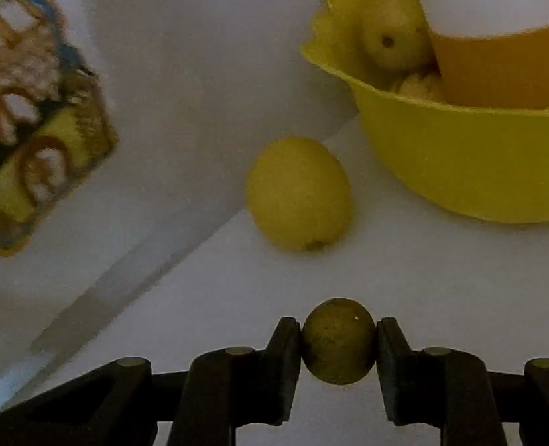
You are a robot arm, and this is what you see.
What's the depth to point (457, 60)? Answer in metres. 0.209 metres
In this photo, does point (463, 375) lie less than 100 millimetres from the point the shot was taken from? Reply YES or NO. YES
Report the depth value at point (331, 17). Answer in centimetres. 25.8 centimetres
